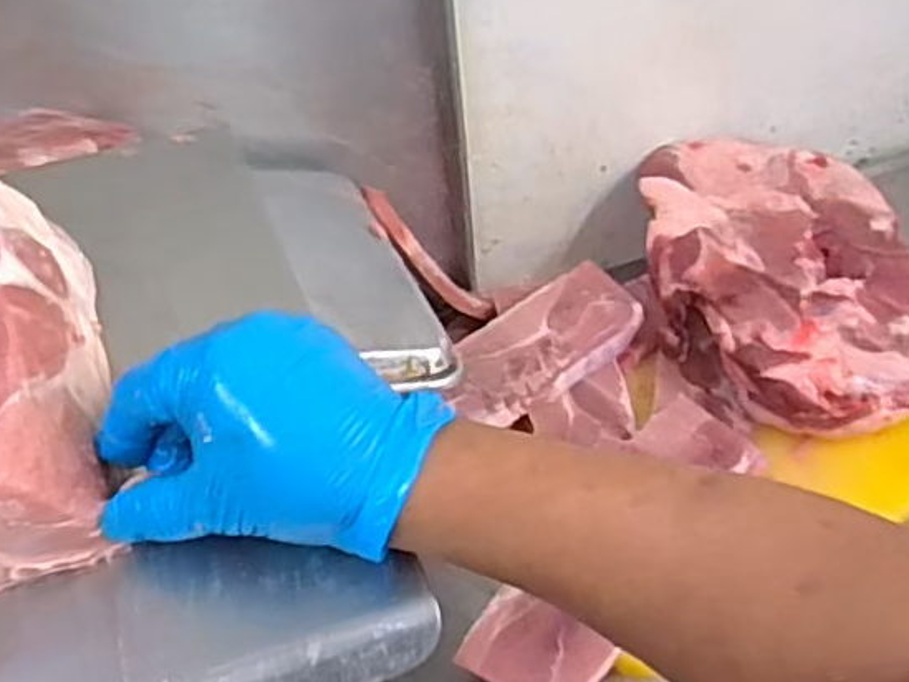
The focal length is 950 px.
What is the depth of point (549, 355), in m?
0.88
